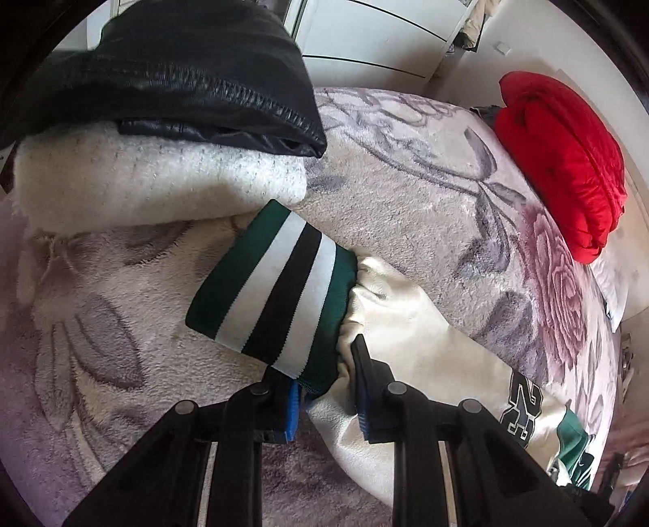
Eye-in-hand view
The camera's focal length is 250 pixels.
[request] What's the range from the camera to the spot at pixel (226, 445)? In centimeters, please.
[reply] 4.8 centimeters.
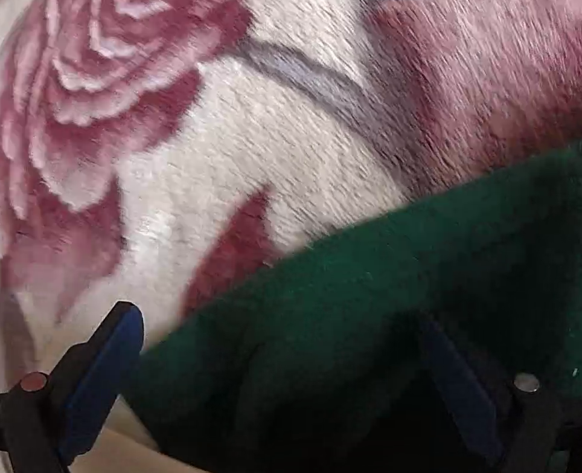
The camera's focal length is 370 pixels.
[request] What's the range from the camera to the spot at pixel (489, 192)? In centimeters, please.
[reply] 13.6 centimeters.
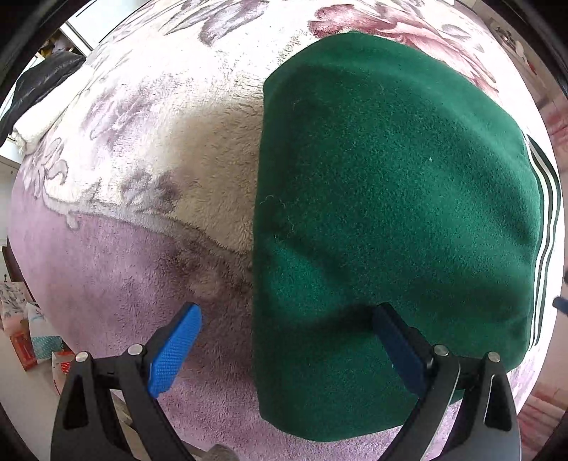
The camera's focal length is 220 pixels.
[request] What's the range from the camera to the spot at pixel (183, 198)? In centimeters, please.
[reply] 19.1 centimeters.
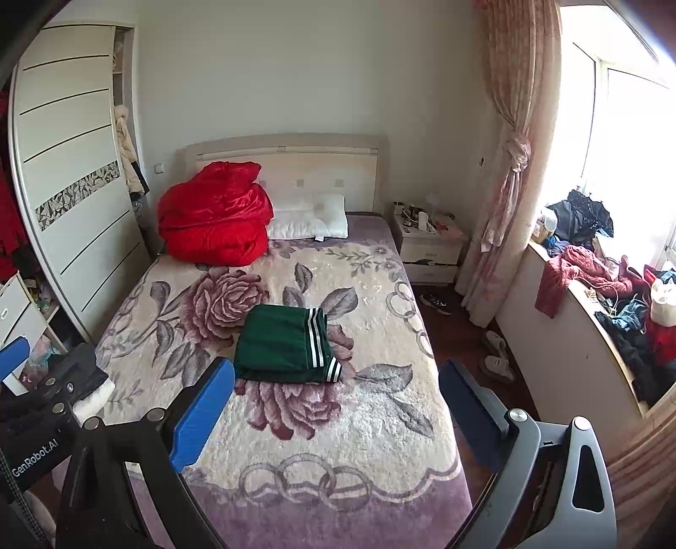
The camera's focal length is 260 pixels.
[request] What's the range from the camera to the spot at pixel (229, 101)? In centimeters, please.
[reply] 162.0 centimeters.
